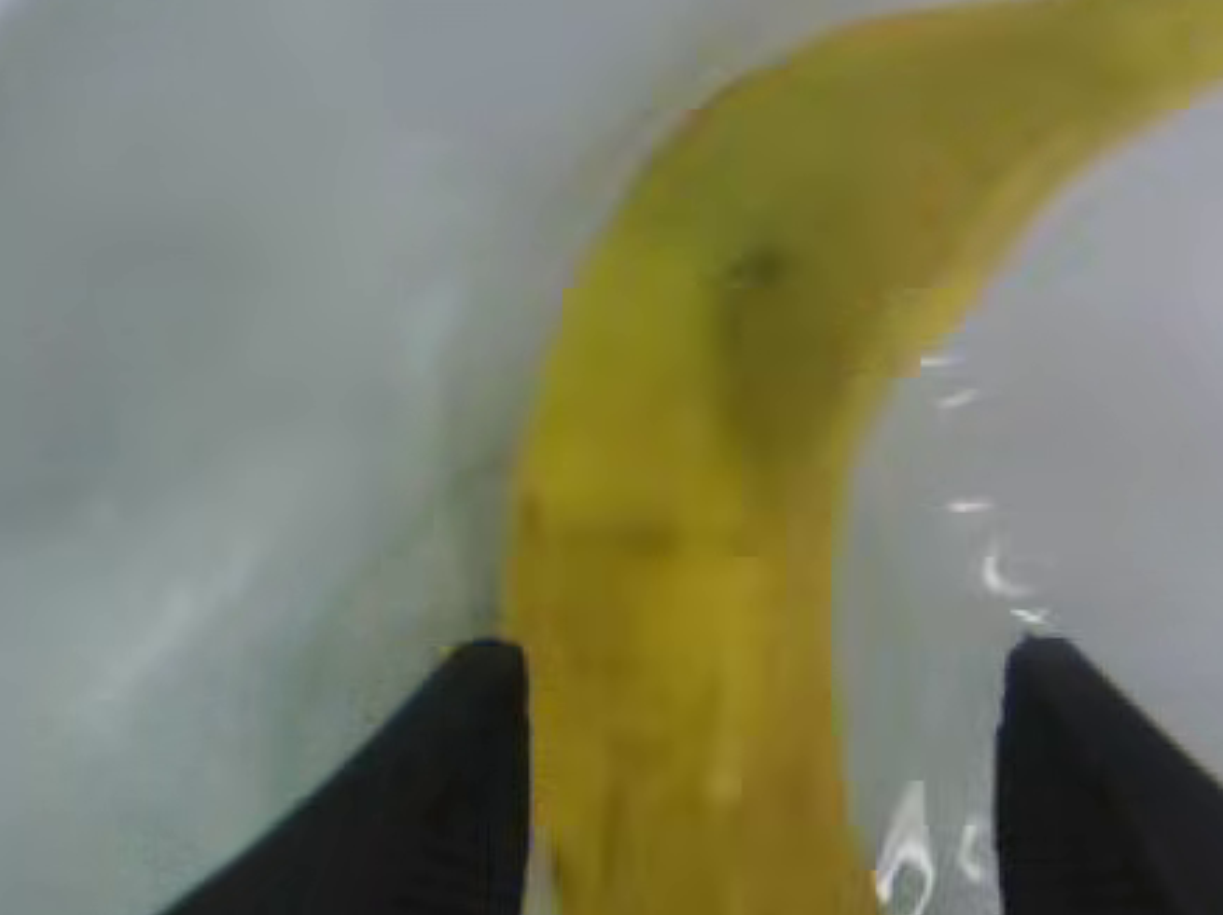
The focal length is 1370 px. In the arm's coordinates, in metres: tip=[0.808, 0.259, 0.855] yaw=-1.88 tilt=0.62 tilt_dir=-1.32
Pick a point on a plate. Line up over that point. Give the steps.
Plate: pixel (214, 311)
Going straight down, the gripper lands at: (489, 596)
Gap right in the image: about -0.032 m
Gap up in the image: about 0.036 m
Image right, in the arm's axes = (cos(yaw), sin(yaw)) = (cos(-1.88), sin(-1.88)) = (-0.304, -0.953)
Image up, in the arm's axes = (-sin(yaw), cos(yaw)) = (0.953, -0.304)
Move = gap right * image right + gap up * image up = -0.032 * (-0.304, -0.953) + 0.036 * (0.953, -0.304) = (0.044, 0.020) m
Goal = tip + move = (0.808, 0.259) + (0.044, 0.020) = (0.852, 0.279) m
Distance to move = sqrt(0.044^2 + 0.020^2) = 0.048 m
Lined up before moving (within 0.02 m)? 0.048 >= 0.02, so no
